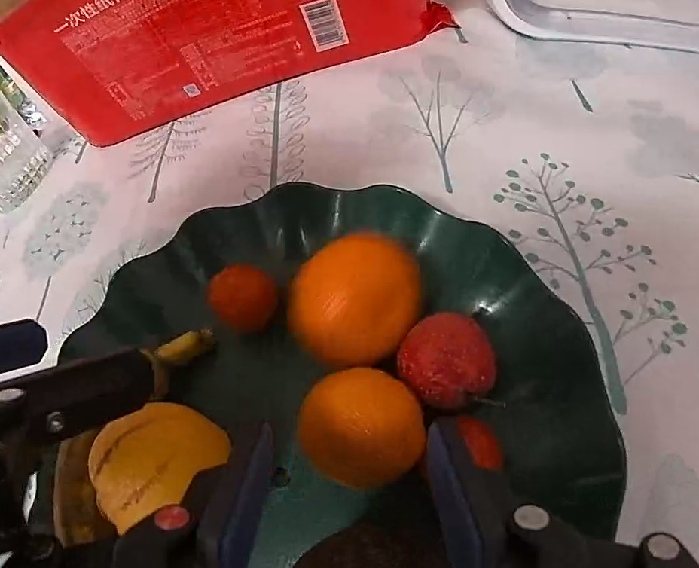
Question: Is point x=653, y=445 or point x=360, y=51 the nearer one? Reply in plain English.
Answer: Point x=653, y=445 sits closer.

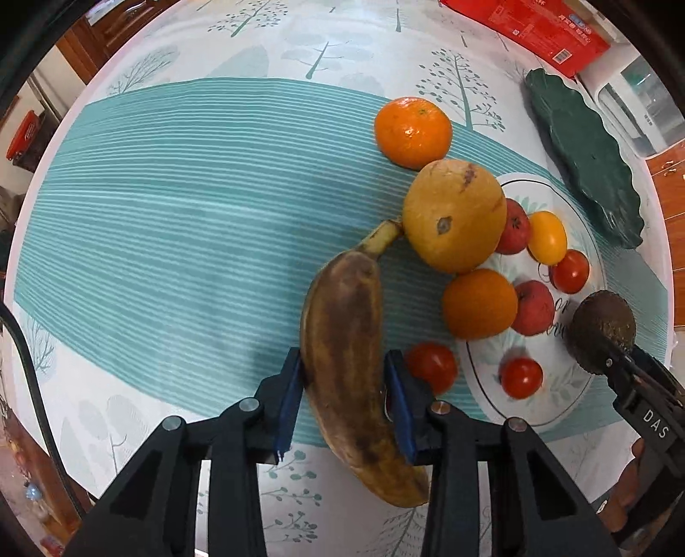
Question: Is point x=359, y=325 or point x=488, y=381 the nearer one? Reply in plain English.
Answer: Point x=359, y=325 sits closer.

